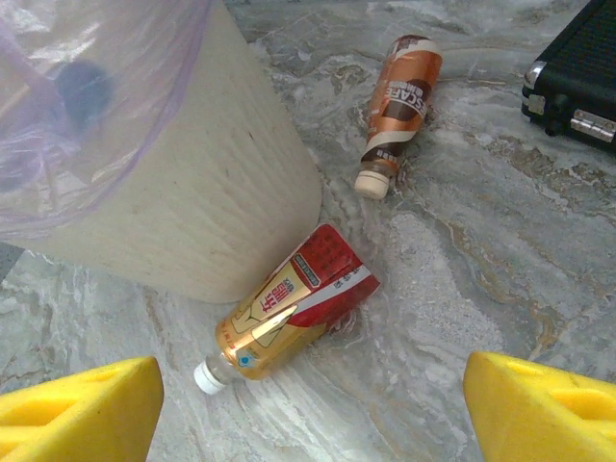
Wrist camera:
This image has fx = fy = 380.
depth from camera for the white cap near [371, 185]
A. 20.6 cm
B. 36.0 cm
B
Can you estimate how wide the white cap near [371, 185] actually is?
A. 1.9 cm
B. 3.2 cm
B
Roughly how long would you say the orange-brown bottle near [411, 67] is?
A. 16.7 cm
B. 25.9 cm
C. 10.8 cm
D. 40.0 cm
A
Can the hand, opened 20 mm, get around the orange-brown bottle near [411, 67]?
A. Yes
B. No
B
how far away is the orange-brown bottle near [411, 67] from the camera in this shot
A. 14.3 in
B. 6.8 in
A
